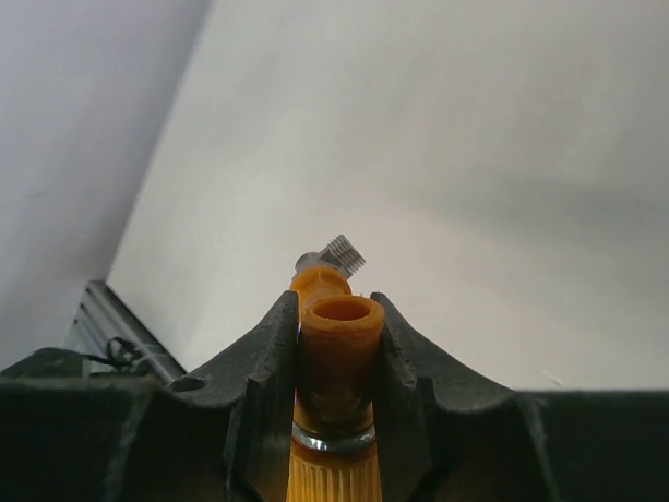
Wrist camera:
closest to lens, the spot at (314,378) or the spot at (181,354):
the spot at (314,378)
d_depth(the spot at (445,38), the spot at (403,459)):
283 millimetres
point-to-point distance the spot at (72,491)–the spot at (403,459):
56 millimetres
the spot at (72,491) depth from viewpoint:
30 millimetres
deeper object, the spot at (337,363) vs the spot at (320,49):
the spot at (320,49)
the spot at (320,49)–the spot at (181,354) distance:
384 millimetres
